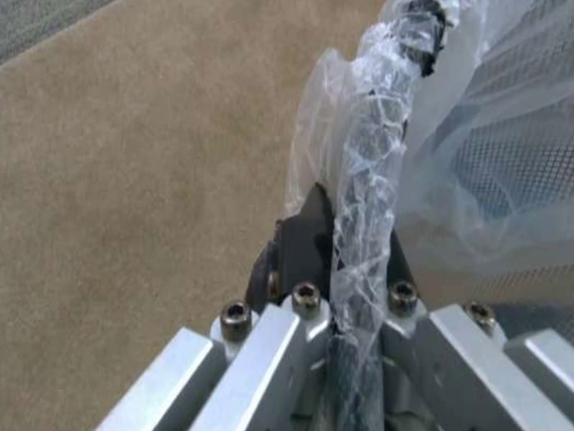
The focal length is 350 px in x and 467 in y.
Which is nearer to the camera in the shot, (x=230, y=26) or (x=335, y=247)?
(x=335, y=247)

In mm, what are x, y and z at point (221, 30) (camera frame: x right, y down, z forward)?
(-128, -277, 702)

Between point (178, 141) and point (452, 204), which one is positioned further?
point (178, 141)

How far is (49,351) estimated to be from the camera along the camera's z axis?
0.41 metres

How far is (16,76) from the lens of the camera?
0.53 meters

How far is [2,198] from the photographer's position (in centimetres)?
45.8

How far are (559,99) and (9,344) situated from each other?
529mm

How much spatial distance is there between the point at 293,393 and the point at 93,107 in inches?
22.37

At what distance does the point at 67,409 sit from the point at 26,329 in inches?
3.40

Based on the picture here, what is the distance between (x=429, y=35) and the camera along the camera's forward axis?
0.351 feet

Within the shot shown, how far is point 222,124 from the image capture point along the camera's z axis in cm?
61.6

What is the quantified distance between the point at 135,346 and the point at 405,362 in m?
0.42

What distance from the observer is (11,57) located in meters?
0.54

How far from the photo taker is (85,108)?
54.3 centimetres

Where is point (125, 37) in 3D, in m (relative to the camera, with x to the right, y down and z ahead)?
(-0.279, -0.232, 0.618)

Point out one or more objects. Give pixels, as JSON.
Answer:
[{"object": "plastic liner", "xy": [371, 160]}]

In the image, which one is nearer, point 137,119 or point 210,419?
point 210,419

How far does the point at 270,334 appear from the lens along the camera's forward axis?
0.09 meters
